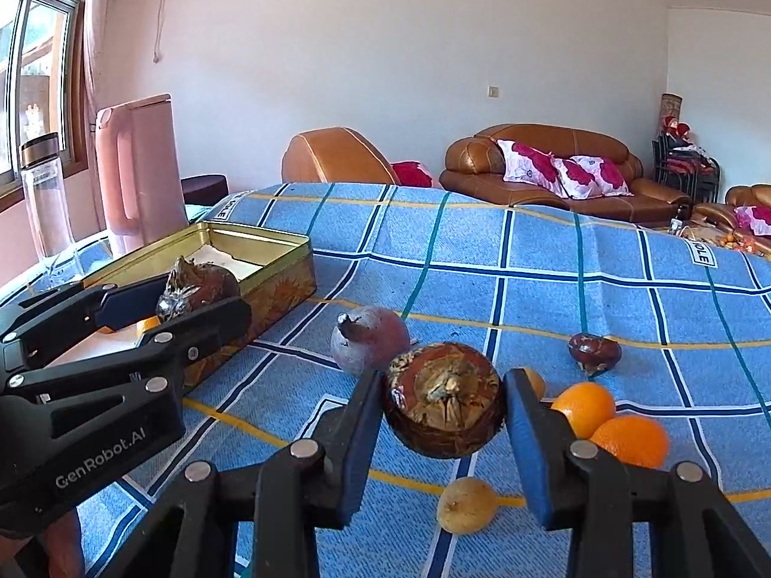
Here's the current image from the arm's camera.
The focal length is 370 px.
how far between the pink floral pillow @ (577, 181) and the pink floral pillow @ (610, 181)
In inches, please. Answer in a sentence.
The actual distance between the pink floral pillow @ (577, 181) and the pink floral pillow @ (610, 181) is close to 17.0 inches.
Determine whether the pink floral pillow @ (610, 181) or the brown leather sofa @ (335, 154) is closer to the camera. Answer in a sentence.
Between the pink floral pillow @ (610, 181) and the brown leather sofa @ (335, 154), the one closer to the camera is the brown leather sofa.
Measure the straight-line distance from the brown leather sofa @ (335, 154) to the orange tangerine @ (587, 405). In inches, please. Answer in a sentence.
The direct distance between the brown leather sofa @ (335, 154) and the orange tangerine @ (587, 405) works out to 52.0 inches.
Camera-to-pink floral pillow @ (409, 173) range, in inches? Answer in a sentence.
The photo places the pink floral pillow @ (409, 173) at a depth of 77.6 inches.
